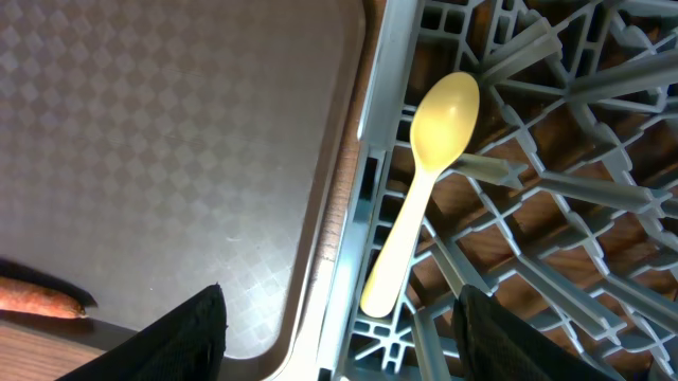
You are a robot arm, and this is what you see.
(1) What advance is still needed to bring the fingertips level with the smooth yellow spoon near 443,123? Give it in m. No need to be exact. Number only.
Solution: 0.11
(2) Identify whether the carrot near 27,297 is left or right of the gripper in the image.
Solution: left
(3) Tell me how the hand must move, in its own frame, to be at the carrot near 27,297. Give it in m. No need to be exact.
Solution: 0.23 left / 0.11 down / 0.12 forward
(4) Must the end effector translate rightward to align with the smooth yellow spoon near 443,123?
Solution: Yes
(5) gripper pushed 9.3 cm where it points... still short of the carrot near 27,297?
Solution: Yes
